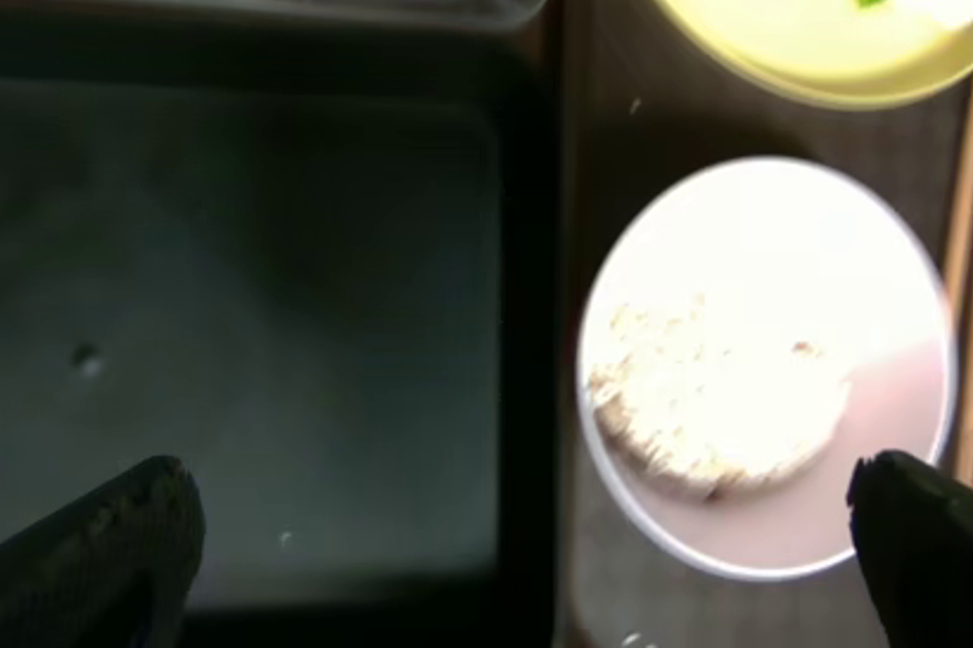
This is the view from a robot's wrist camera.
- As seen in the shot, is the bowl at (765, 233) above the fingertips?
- Yes.
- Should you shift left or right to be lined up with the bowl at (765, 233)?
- Right.
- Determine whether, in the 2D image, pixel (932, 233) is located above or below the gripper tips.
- Above.
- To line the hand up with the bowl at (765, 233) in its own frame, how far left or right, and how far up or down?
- 3.2 inches to the right, 1.8 inches down.
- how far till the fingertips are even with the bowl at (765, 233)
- 6.3 inches.
